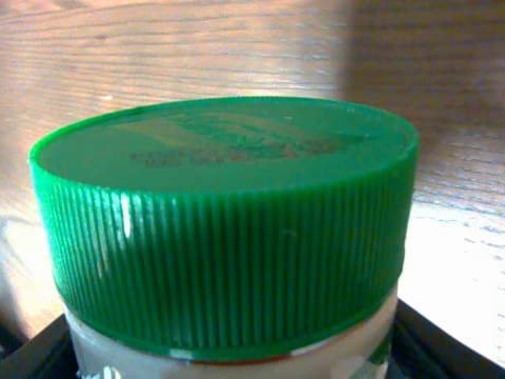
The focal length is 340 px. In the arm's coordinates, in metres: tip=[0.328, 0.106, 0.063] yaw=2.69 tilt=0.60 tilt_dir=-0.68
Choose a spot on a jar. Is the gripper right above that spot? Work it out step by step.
Jar: pixel (224, 203)
Spot straight below the gripper: (318, 223)
Gap right in the picture ≈ 0.018 m (as if seen from straight overhead; perspective puts the point's pixel left of the landing spot)
Gap up in the picture ≈ 0.045 m
Picture right, in the arm's axes = (cos(yaw), sin(yaw)) = (cos(2.69), sin(2.69)) = (-0.900, 0.436)
Picture up, in the arm's axes = (-sin(yaw), cos(yaw)) = (-0.436, -0.900)
Move = gap right × picture right + gap up × picture up = 0.018 × (-0.900, 0.436) + 0.045 × (-0.436, -0.900) = (-0.036, -0.033) m
Target = tip + move = (0.328, 0.106) + (-0.036, -0.033) = (0.292, 0.073) m
Distance to move = √((-0.036)² + (-0.033)²) = 0.049 m
Lined up (within 0.02 m)? 0.049 ≥ 0.02, so no
